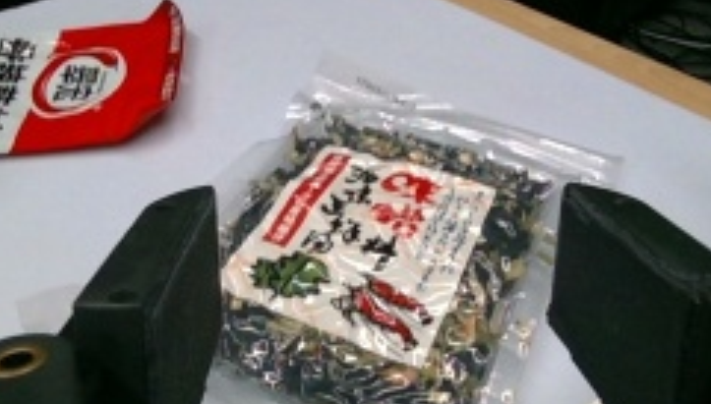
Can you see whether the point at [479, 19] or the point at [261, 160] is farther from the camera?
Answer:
The point at [479, 19]
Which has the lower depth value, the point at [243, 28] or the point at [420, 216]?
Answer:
The point at [420, 216]
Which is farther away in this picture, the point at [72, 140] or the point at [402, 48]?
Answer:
The point at [402, 48]
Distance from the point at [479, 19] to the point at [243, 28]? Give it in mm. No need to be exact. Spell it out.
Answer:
One hundred eighty-nine millimetres
